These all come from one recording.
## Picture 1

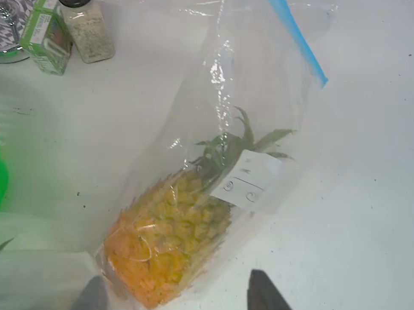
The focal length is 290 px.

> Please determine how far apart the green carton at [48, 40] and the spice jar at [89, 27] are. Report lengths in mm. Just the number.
57
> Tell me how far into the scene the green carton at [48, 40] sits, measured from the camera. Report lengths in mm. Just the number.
329
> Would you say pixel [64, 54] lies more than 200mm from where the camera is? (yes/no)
yes
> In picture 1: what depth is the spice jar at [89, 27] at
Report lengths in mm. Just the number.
336
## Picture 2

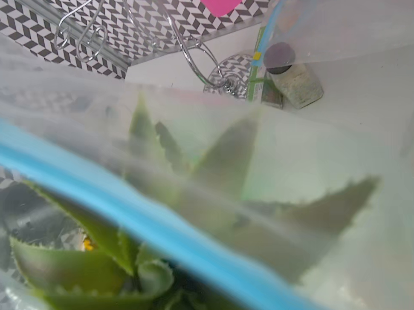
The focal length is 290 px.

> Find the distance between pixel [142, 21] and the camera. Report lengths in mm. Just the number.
692
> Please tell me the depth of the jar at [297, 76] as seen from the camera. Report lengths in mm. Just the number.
462
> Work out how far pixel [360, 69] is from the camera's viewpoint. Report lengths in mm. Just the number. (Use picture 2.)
462
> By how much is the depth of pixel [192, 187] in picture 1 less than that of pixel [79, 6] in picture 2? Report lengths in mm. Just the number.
397
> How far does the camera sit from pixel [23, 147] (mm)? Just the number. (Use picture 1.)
345
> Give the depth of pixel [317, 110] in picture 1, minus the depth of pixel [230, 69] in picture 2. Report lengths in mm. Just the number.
-183
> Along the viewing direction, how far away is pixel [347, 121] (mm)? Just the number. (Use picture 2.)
453
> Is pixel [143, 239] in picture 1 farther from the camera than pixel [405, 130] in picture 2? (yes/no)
no
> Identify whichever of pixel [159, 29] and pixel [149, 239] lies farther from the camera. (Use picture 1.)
pixel [159, 29]
